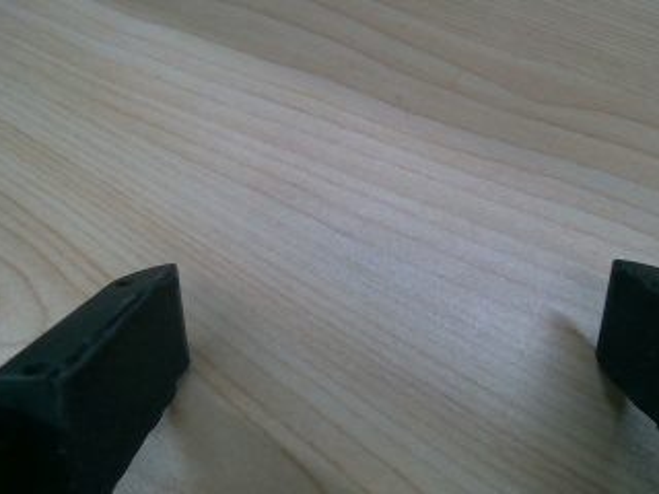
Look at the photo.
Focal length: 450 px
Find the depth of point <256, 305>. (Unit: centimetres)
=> 10.8
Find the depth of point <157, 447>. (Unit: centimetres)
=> 9.6
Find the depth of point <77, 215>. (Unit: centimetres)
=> 12.2
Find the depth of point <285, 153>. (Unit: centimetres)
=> 12.8
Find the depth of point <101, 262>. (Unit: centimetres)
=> 11.5
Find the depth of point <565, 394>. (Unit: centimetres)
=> 9.5
